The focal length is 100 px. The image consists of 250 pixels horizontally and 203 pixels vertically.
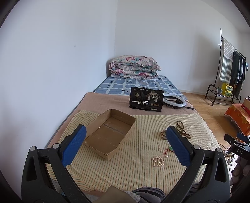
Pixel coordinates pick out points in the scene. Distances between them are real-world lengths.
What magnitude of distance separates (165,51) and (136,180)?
1924 mm

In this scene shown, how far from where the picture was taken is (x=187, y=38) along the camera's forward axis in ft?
4.430

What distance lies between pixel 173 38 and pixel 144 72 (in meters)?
1.025

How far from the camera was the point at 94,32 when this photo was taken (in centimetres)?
75.6

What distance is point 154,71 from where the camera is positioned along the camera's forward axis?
52.07 inches

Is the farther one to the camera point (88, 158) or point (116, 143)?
point (116, 143)

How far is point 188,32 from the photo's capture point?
128.7 cm

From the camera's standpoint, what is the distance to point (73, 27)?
437 mm

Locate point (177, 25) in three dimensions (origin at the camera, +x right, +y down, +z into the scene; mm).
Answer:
(1024, -1420, 1271)

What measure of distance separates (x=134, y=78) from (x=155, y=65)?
1.163ft

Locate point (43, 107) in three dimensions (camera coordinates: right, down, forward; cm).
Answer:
(-40.0, 4.4, 34.4)

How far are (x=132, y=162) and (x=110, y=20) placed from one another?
5.569 ft

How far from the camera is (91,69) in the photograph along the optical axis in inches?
34.17

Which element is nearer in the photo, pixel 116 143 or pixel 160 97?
pixel 116 143

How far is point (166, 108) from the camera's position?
69.9cm

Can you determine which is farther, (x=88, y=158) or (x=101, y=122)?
(x=101, y=122)

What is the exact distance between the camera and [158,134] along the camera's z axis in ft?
1.544
